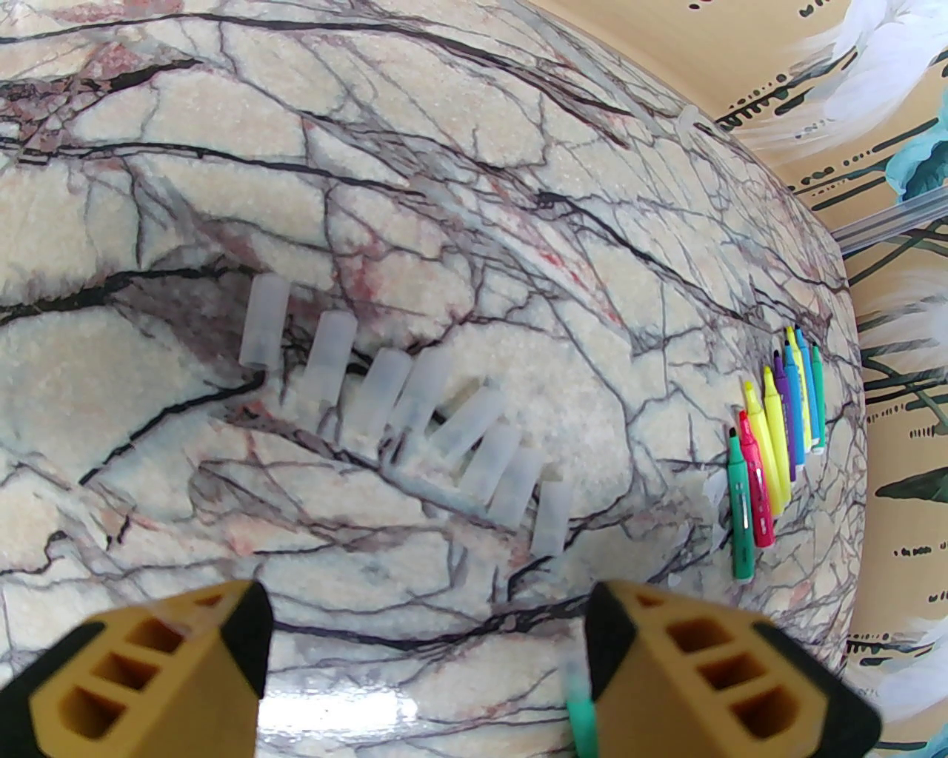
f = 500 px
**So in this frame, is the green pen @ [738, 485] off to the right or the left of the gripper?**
right

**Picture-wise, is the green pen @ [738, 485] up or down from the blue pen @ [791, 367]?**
down

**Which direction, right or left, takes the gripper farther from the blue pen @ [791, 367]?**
left

